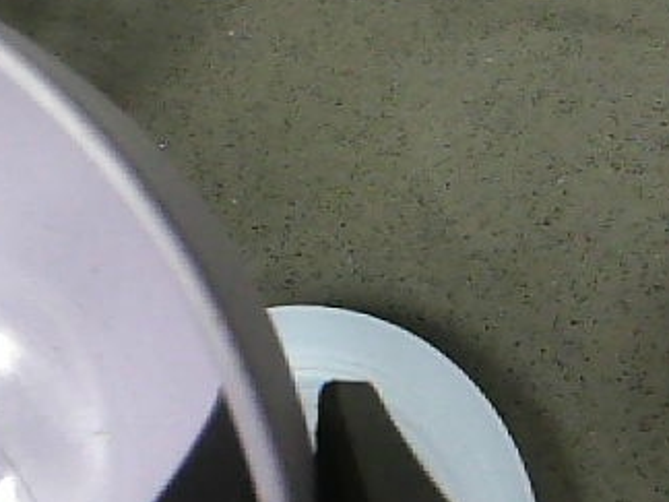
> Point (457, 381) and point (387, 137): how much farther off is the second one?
About 117 millimeters.
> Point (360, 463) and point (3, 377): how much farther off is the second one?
About 65 millimeters.
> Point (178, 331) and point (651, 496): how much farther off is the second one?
About 281 millimeters.
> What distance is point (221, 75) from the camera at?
About 608 millimeters.
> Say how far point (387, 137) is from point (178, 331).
About 422 millimeters.
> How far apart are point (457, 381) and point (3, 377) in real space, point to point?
About 294 millimeters.
